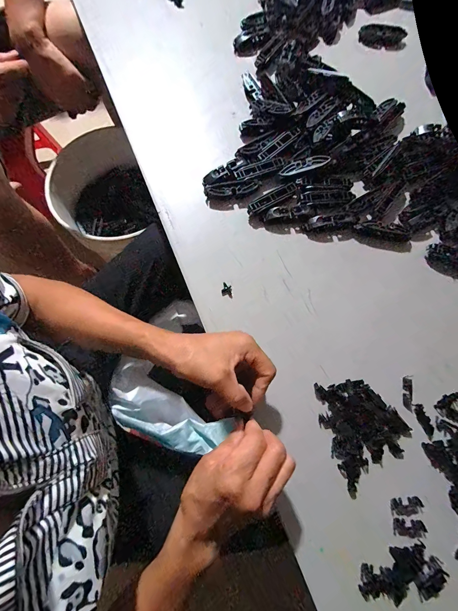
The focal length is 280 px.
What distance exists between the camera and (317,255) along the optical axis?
404mm

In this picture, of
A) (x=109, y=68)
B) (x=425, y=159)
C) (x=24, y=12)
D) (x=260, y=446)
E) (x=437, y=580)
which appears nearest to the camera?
(x=260, y=446)

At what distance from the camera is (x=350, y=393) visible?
1.144ft

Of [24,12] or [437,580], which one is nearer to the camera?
[437,580]

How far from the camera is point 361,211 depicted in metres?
0.404

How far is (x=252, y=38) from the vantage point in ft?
1.580

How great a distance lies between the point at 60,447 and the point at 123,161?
73.2 cm

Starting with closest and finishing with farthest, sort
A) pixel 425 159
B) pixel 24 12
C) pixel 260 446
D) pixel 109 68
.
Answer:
pixel 260 446
pixel 425 159
pixel 109 68
pixel 24 12

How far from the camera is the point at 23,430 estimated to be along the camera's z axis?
0.198 m

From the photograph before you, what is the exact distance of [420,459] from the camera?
337mm

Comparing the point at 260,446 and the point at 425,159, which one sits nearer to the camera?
the point at 260,446

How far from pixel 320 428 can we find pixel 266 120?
17.50 inches

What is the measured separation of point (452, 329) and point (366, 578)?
313mm

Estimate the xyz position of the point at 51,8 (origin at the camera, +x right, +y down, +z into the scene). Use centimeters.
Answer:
(-33.6, -56.4, 54.0)

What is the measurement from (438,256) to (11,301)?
0.528 meters

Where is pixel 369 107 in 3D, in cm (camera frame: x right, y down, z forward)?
(21.0, -29.5, 42.5)

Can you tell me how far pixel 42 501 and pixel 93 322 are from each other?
6.26 inches

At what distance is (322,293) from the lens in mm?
396

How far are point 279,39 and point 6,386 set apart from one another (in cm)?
62.6

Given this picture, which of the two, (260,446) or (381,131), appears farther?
(381,131)

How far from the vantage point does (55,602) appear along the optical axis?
0.607 ft

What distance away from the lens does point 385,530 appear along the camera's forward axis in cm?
32.2

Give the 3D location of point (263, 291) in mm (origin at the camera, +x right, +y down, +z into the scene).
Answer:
(48, -20, 400)
